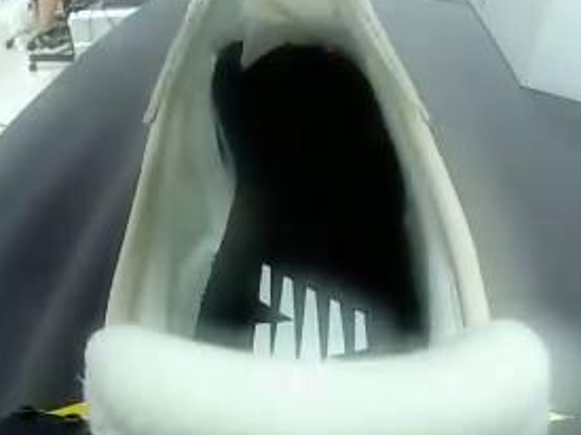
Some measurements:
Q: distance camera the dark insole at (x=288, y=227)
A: 5.4 inches
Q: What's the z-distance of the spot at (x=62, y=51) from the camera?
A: 77.0 inches
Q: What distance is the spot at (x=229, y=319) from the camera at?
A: 4.7 inches
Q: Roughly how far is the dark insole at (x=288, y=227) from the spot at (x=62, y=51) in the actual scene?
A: 91.4 inches
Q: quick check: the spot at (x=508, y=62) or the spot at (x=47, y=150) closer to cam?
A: the spot at (x=47, y=150)
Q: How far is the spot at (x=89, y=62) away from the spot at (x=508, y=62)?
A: 14.0 inches
